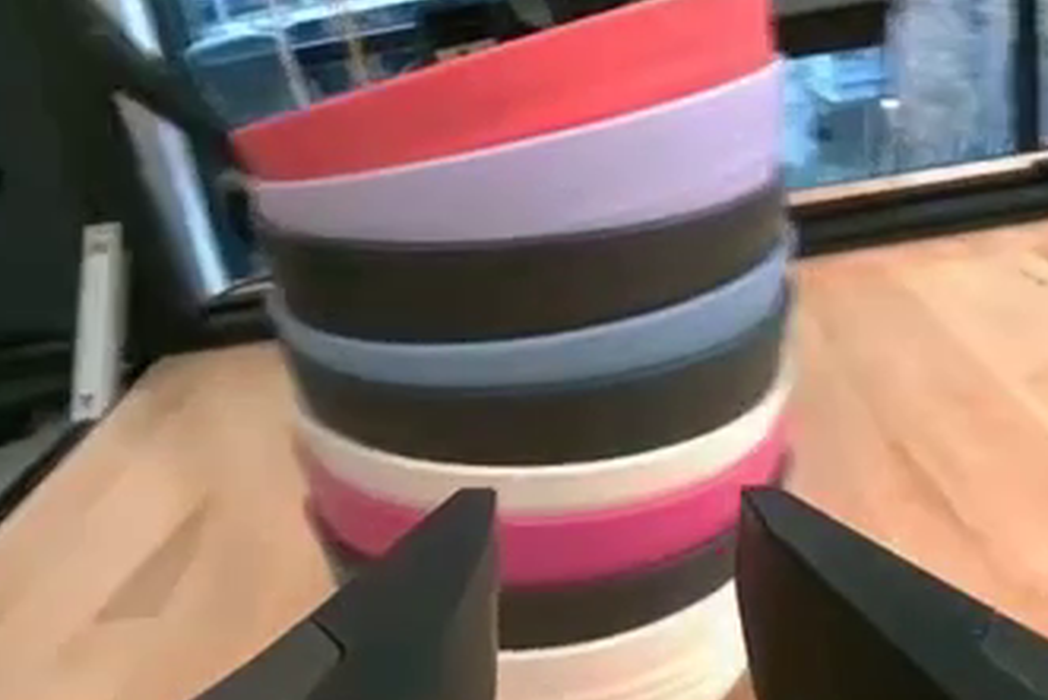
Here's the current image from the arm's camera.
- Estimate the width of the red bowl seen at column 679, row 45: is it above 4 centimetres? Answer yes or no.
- no
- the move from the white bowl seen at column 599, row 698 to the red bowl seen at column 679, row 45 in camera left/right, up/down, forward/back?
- right 1 centimetre / up 15 centimetres / back 4 centimetres
